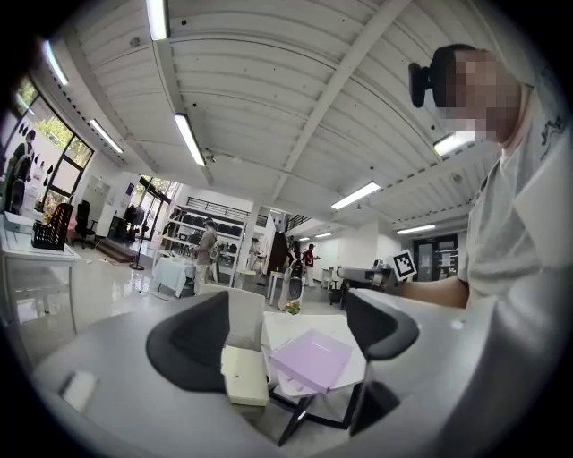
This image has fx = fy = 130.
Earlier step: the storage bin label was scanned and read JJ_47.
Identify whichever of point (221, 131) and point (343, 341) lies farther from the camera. point (221, 131)
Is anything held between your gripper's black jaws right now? No, the jaws are open with nothing held between them.
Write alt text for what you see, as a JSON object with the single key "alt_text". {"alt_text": "Fisheye view from a gripper with black jaws, facing a small white table with a flat purple box on it in a bright, white-ceilinged room, with a person wearing a headset at the right."}
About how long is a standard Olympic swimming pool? An Olympic swimming pool is 50 metres long.
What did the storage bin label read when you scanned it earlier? JJ_47
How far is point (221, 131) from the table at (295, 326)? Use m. 2.75
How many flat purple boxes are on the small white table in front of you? Just one.
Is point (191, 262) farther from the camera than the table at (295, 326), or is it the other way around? point (191, 262)
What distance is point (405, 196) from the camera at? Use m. 2.46
